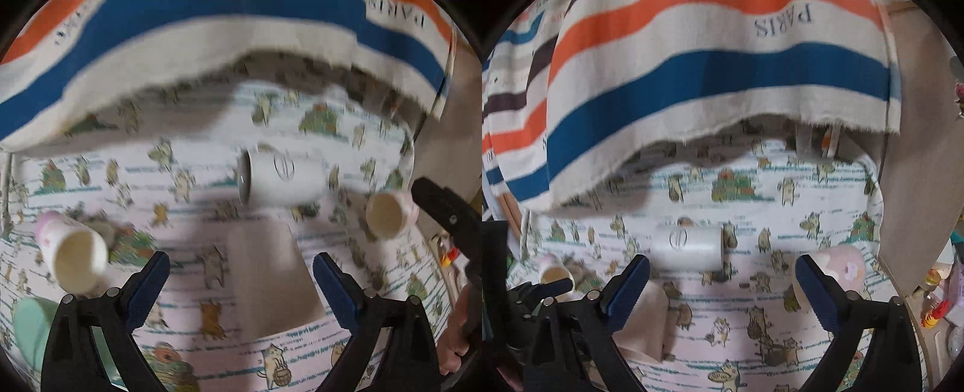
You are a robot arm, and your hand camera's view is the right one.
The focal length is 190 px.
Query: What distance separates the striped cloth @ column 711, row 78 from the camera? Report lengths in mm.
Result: 184 mm
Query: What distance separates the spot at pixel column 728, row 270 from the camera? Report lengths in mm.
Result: 302 mm
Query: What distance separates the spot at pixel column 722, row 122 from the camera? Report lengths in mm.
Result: 225 mm
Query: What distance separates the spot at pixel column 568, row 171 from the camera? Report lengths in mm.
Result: 196 mm
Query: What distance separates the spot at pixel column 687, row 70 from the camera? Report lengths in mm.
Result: 170 mm
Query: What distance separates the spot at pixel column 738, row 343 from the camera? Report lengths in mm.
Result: 188 mm
